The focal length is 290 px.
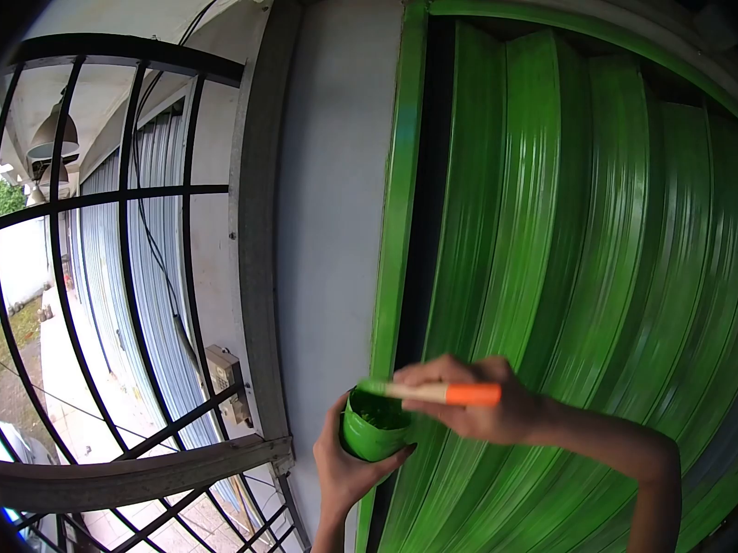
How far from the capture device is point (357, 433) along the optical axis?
0.865ft

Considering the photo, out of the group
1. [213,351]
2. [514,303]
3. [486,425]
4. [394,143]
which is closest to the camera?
[486,425]

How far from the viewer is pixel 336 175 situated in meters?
0.424

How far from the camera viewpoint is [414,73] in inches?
12.96

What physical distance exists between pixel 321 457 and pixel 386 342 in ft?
0.715

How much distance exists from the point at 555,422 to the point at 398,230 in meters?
0.310

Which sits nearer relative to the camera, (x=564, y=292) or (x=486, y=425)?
(x=486, y=425)

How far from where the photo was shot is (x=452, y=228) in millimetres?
412

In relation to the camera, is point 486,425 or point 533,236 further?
point 533,236

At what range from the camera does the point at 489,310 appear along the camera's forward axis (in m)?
0.463

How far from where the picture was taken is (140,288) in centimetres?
105.4

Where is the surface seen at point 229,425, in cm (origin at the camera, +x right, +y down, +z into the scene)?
(-40.4, 41.9, 66.0)

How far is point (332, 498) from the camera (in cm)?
23.1

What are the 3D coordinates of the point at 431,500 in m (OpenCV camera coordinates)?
(0.170, 0.638, 0.609)

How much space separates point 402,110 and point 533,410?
39.1cm

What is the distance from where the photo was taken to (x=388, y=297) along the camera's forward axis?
1.396 ft

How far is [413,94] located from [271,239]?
334mm

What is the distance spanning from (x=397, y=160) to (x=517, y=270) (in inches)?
9.76

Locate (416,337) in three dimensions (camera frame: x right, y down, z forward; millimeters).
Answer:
(80, 103, 469)

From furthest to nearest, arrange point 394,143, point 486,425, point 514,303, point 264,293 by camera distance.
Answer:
point 264,293 → point 514,303 → point 394,143 → point 486,425

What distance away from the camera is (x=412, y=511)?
0.650m

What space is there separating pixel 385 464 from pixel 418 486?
522mm

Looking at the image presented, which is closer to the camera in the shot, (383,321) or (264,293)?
(383,321)
